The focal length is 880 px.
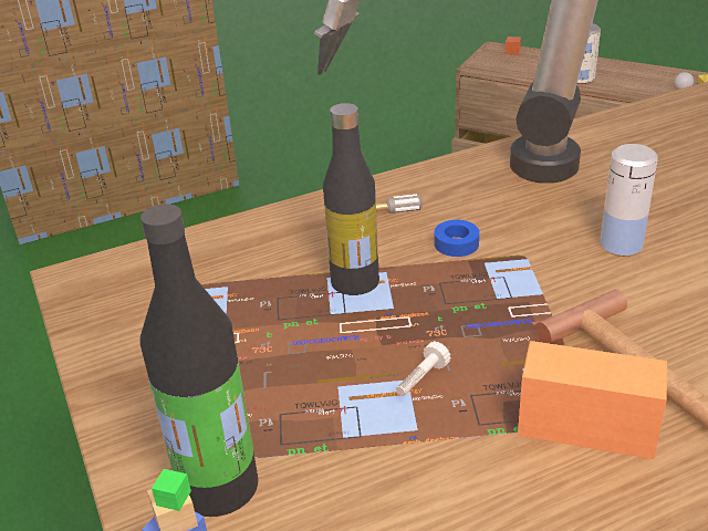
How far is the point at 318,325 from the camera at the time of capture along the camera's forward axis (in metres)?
1.01

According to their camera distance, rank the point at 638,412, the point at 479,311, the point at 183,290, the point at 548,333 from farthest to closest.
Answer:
the point at 479,311 → the point at 548,333 → the point at 638,412 → the point at 183,290

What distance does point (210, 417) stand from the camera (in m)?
0.73

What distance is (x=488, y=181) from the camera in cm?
126.2

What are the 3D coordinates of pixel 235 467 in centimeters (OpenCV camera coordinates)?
(-10.5, 17.9, 77.5)

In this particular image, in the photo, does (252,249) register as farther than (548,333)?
Yes

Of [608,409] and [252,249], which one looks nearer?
[608,409]

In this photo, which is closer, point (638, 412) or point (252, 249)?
point (638, 412)

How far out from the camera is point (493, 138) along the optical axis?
2.30m

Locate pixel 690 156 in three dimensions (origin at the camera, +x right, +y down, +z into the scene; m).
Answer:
(0.497, -0.161, 1.291)

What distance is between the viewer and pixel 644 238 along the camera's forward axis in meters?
1.09

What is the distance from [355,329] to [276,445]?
0.19 m

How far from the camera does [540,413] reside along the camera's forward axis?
32.78 inches

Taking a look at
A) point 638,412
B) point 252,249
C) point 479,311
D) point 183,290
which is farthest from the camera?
point 252,249

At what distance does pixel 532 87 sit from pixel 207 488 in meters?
0.73

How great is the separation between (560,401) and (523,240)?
1.171 ft

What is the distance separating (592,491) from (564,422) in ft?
0.22

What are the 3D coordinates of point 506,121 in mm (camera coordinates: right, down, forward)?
(361, -342, 2077)

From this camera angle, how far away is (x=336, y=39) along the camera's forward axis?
1.29 meters

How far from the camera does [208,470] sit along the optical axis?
2.502 feet

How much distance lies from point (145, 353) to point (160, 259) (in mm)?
88

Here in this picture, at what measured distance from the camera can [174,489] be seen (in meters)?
0.64

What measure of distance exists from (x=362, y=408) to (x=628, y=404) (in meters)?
0.26
